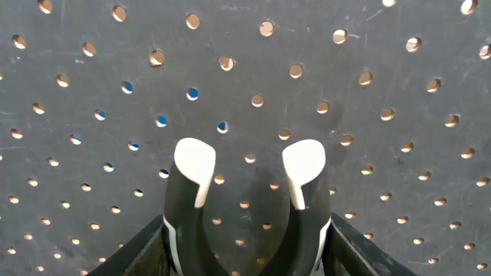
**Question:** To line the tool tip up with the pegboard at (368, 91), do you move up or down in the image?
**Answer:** up

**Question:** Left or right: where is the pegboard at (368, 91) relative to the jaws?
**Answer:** right

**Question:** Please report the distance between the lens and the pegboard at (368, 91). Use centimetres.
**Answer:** 9.5

